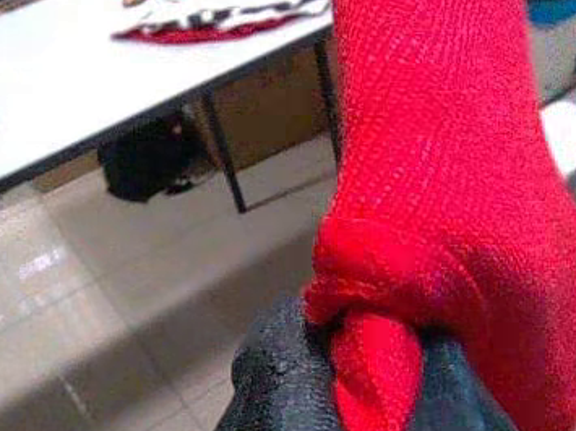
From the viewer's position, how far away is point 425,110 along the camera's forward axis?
8.9 centimetres

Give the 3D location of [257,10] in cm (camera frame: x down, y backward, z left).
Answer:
(-26.7, -89.8, 4.1)

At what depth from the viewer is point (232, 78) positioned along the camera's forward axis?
816mm

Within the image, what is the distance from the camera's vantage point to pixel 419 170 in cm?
8.3

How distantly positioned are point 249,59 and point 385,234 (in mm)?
777

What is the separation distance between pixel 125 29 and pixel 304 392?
3.129 feet

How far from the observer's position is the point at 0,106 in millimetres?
850

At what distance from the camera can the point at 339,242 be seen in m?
0.077

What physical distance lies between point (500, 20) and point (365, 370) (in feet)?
0.210

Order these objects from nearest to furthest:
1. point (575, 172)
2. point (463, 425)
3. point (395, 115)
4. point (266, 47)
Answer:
point (463, 425)
point (395, 115)
point (575, 172)
point (266, 47)

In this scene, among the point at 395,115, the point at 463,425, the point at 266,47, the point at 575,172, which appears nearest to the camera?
the point at 463,425

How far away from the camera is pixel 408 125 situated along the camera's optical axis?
0.087 meters

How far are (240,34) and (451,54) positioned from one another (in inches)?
32.36

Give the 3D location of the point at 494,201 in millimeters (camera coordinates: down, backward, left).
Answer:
(-2, -86, -26)

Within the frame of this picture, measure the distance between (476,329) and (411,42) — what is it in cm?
4.1

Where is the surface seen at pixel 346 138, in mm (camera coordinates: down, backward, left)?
(-10, -91, -8)

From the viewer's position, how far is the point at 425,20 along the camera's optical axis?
3.80 inches

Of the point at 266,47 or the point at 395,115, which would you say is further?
the point at 266,47

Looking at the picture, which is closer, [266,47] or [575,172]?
[575,172]

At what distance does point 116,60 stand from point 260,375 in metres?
0.881

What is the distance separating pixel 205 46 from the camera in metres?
0.876

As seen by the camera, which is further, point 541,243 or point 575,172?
point 575,172

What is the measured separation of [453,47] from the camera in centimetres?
9.6
